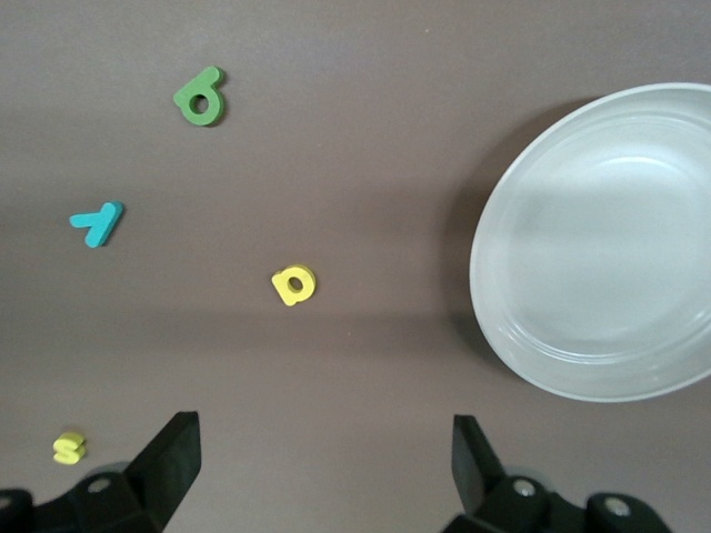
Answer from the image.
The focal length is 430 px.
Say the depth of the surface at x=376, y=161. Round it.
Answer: ~27 cm
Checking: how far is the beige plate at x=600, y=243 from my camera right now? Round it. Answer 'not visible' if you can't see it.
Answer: ~27 cm
